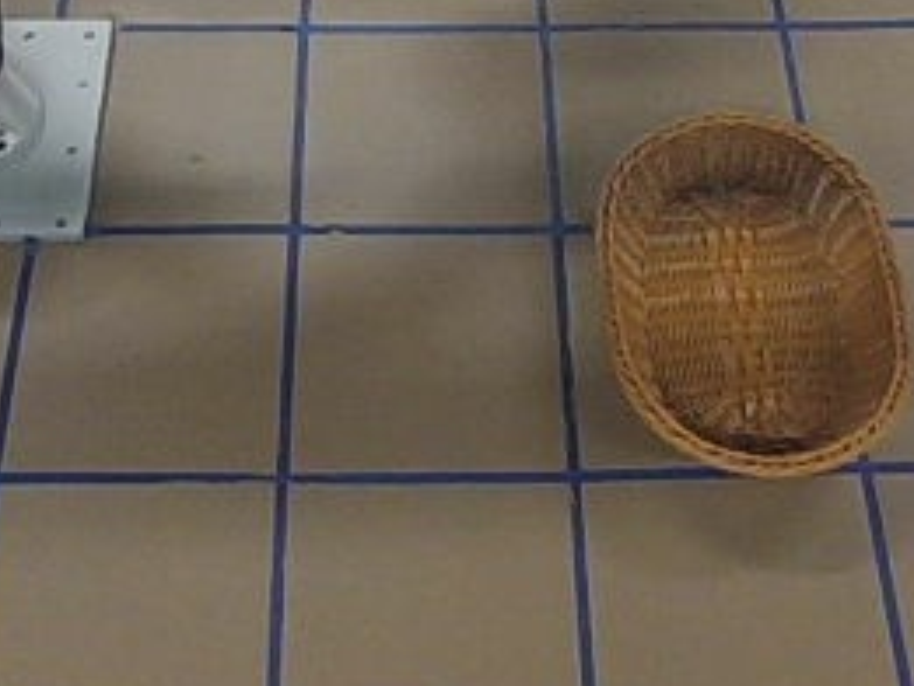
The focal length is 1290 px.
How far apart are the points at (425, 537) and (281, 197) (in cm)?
35.2
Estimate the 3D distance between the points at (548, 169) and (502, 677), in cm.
47.1
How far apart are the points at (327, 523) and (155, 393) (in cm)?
19.0
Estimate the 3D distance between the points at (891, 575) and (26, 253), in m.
0.786
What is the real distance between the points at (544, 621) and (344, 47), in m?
0.598
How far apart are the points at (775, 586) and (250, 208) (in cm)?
56.2
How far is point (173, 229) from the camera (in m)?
1.182
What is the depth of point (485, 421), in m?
1.084
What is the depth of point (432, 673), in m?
0.982
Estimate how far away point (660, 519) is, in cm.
104.3
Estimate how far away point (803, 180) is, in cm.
116.5
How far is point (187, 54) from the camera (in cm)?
128.3
